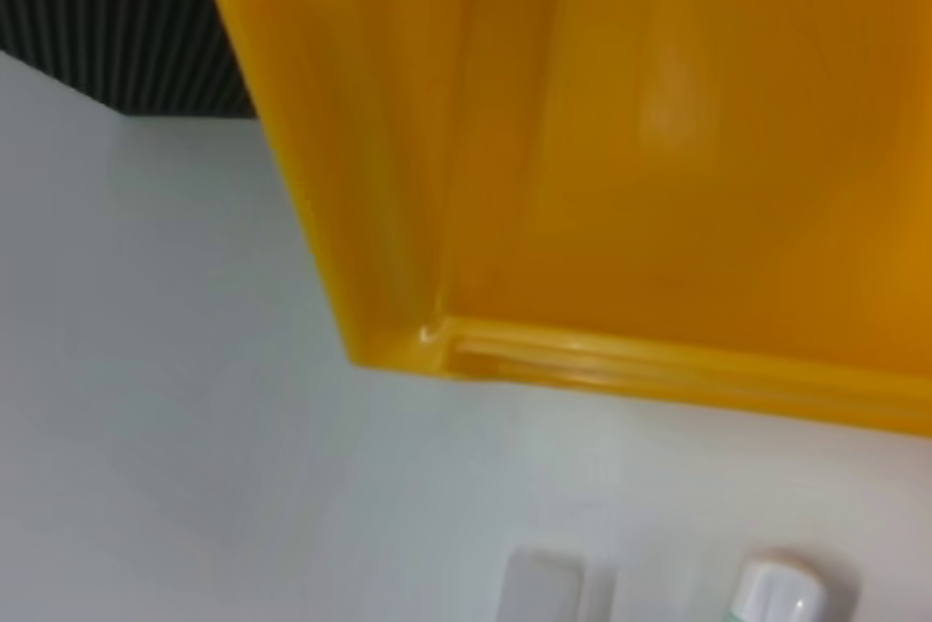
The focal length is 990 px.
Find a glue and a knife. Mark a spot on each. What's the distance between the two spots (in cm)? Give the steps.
Glue: pixel (542, 593), depth ≈ 19.2 cm
Knife: pixel (780, 596), depth ≈ 18.1 cm
Offset across the image ≈ 4.3 cm
Depth offset = 19.2 - 18.1 = 1.1 cm
Distance = sqrt(offset across the image^2 + depth offset^2) = sqrt(4.3^2 + 1.1^2) = 4.4 cm
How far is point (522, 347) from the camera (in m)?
0.14
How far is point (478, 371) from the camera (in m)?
0.15
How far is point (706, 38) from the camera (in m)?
0.20
